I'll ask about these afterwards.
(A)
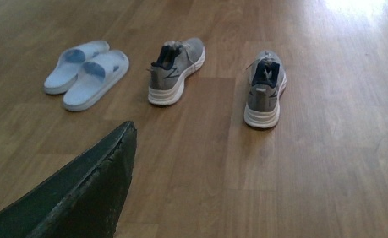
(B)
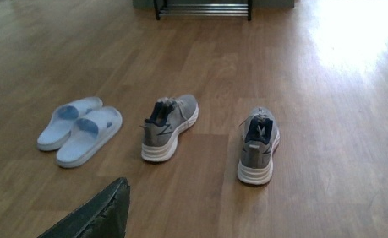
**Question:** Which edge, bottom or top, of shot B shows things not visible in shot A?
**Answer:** top

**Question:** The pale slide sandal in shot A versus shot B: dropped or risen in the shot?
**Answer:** risen

